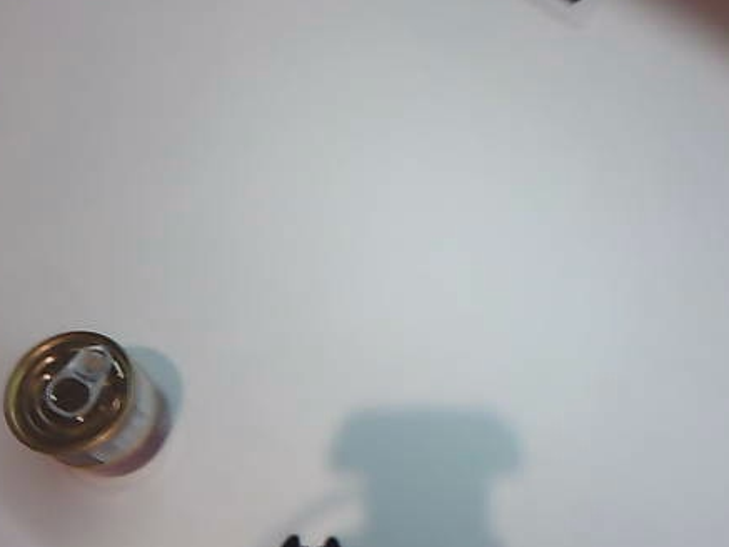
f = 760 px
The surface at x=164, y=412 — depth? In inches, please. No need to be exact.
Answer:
15 inches
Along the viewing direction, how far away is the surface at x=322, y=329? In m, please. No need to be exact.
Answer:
0.41 meters
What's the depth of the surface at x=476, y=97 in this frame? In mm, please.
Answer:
460 millimeters
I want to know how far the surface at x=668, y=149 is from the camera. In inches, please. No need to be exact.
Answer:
18 inches
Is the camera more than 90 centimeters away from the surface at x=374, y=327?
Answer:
nope
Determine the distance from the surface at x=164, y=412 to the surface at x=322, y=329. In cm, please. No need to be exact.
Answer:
9 centimeters
